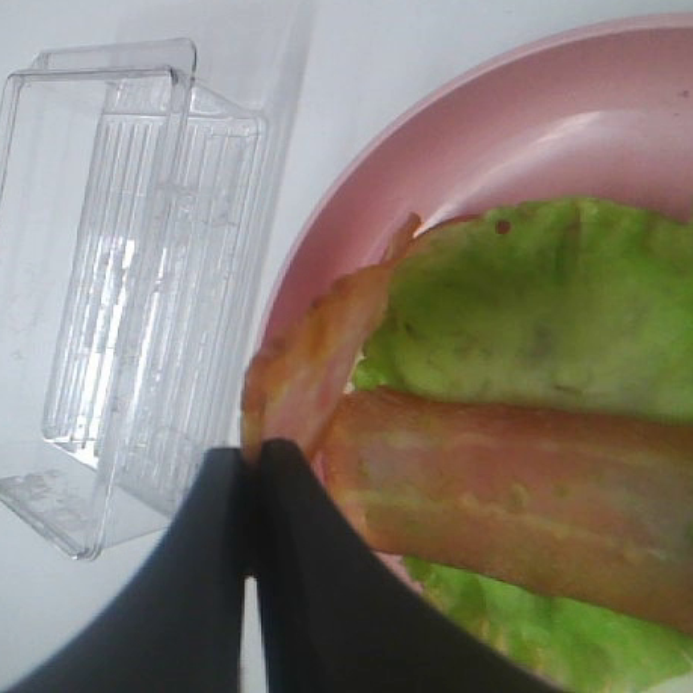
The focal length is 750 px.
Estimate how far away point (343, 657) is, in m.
0.064
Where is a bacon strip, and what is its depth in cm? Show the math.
Position in the image: (594, 508)
Edges: (513, 581), (538, 410)
Span in the image = sqrt((538 - 513)^2 + (581 - 410)^2) = 173 px
Real span ≈ 4.3 cm
Distance from the camera = focal length * real span / span in the image = 750 * 4.3 / 173 = 18.6 cm
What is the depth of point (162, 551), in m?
0.086
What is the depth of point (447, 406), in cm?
20.3
